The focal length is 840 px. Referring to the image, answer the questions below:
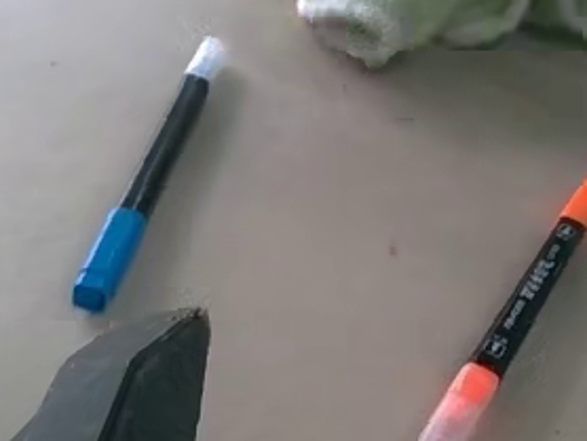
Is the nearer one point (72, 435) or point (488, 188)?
point (72, 435)

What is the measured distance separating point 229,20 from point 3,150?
124 mm

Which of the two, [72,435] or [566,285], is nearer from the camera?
[72,435]

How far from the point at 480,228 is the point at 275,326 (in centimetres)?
8.1

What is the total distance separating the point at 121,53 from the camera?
12.10 inches

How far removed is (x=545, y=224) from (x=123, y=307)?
13.7cm

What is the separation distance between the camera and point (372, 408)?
7.66 inches

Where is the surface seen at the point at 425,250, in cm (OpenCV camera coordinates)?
(3.9, 0.9, 24.6)

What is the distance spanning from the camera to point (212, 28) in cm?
33.4

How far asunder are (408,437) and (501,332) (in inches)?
1.61

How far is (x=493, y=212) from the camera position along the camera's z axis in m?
0.27

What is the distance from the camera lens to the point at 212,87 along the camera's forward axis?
0.981 ft

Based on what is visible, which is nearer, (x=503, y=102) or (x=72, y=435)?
(x=72, y=435)

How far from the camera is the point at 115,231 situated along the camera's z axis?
0.22m

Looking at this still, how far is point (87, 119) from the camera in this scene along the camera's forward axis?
0.887 feet

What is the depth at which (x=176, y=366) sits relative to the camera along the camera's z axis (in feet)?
0.29

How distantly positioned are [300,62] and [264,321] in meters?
0.14

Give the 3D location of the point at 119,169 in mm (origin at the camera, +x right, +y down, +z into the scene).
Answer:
(-51, -15, 252)

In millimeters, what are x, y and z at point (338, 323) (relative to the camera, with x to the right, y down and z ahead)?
(12, 27, 215)

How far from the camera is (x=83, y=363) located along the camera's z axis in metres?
0.08

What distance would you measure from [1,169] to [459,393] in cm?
14.3
